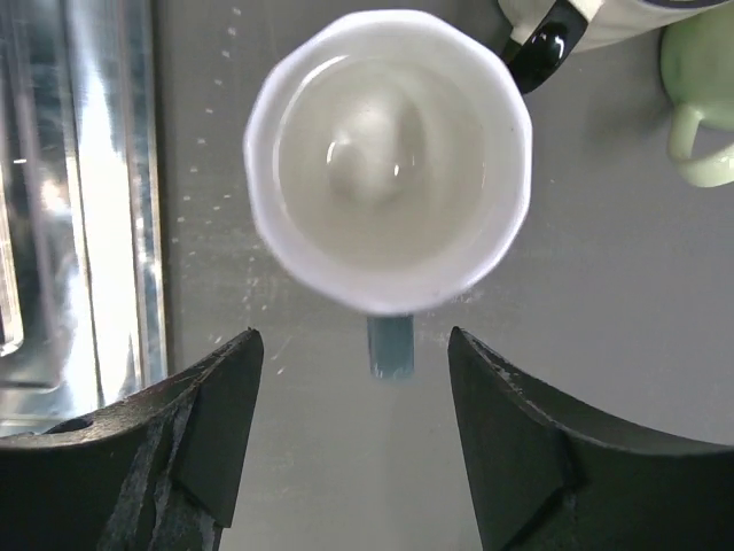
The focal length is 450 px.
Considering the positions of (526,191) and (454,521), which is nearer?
(526,191)

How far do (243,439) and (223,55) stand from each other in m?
0.185

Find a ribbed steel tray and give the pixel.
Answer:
(109,195)

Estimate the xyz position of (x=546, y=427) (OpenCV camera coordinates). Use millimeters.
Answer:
(30, 25, 75)

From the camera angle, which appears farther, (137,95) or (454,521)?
(454,521)

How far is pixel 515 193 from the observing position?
13.1 centimetres

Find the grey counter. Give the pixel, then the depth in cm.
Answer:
[619,299], 26.3 cm

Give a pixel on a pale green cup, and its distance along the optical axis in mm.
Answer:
(700, 115), 214 mm

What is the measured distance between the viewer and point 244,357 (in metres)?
0.124

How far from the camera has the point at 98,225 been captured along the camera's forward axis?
9.32 inches

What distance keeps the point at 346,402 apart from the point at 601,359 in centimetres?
15.8

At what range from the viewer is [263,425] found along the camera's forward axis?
274 mm

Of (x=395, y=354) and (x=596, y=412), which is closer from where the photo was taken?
(x=596, y=412)

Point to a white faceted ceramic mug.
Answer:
(388, 161)

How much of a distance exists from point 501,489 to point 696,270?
23.9 cm

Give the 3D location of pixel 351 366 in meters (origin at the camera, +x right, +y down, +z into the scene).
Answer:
(-0.009, 0.052, 0.266)

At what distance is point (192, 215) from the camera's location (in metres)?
0.239

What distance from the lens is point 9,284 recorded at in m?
0.243

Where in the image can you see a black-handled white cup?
[539,52]

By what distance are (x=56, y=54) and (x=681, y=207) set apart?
33.7 centimetres

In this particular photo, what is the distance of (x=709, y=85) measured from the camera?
198 mm

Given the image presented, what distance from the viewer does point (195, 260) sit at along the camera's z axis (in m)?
0.245
